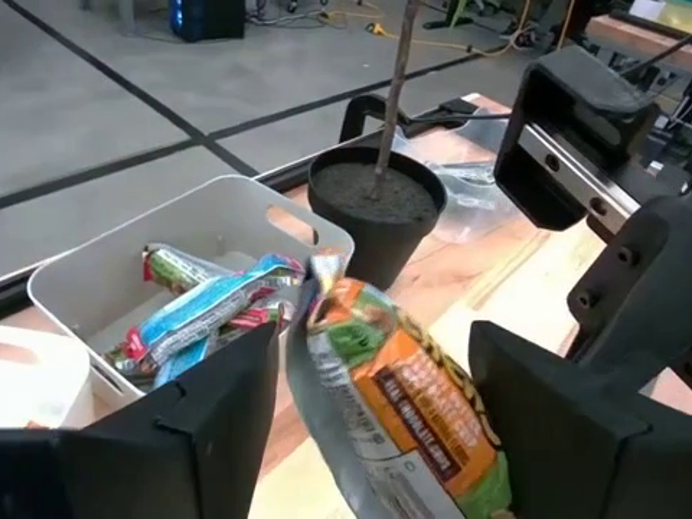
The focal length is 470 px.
fingertip plane to the black plant pot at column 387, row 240 (millimeters) = 270
the black plant pot L/R of the gripper = right
